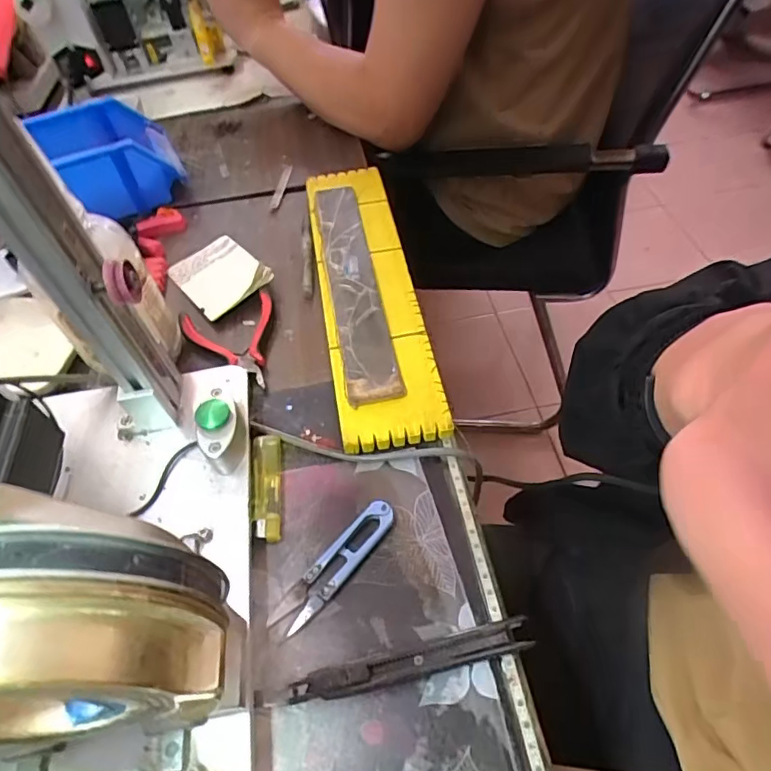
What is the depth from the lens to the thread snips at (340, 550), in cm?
34.1
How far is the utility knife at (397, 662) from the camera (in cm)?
30.6
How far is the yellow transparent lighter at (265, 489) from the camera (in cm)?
37.6
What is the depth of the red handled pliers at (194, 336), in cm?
45.6
